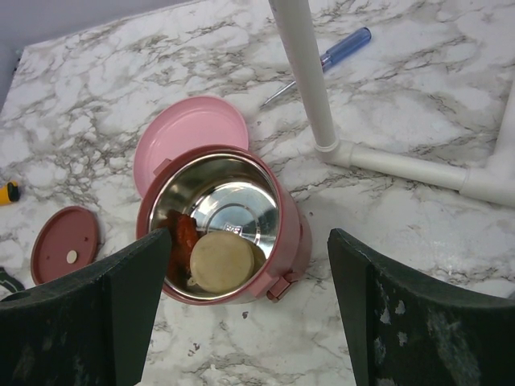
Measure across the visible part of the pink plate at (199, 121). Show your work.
Actual span ≈ 18.9 cm
Edges: (134, 160), (239, 113)
Apparent span = √((239 - 134)² + (160 - 113)²) = 115 px
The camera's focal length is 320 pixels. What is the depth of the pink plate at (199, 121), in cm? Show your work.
Distance from the camera = focal length · actual span / apparent span = 320 · 18.9 / 115 = 52.6 cm
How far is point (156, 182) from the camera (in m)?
0.309
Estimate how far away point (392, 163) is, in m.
0.377
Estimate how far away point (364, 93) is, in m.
0.444
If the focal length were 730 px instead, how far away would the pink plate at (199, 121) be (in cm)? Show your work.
Distance from the camera = focal length · actual span / apparent span = 730 · 18.9 / 115 = 120.0 cm
